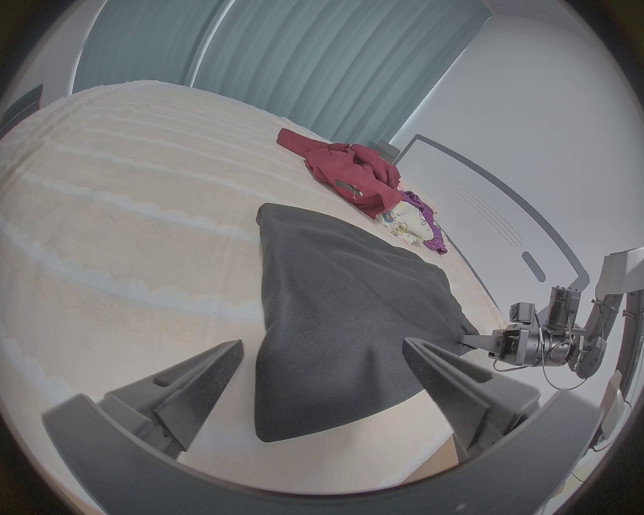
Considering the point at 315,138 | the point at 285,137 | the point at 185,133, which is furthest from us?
the point at 315,138

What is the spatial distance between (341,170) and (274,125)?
523 mm

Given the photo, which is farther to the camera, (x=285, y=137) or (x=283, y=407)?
(x=285, y=137)

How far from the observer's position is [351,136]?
1.422 m

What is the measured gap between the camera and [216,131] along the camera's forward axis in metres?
0.287

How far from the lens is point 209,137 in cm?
25.3

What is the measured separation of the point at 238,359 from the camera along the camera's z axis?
84mm

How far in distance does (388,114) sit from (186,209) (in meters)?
1.862

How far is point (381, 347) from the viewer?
0.123 m

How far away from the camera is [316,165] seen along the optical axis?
0.326 meters

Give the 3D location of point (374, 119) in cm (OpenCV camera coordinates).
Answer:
(48.7, -127.1, 130.6)

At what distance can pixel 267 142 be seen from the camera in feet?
1.240

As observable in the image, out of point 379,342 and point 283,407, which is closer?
point 283,407

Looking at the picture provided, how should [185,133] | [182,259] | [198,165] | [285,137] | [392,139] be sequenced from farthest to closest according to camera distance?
[392,139] → [285,137] → [185,133] → [198,165] → [182,259]

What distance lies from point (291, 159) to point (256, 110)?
2.356 ft

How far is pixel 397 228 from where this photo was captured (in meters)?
0.373

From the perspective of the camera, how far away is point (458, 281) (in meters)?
0.459

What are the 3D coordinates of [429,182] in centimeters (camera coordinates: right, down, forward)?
(71.7, -49.4, 98.1)

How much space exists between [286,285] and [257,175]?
0.666 feet

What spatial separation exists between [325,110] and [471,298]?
5.222 feet

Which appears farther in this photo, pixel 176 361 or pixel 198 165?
pixel 198 165

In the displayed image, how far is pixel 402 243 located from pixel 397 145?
1.499 metres

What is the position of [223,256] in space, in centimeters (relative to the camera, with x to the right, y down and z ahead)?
(-7.9, -0.1, 12.8)
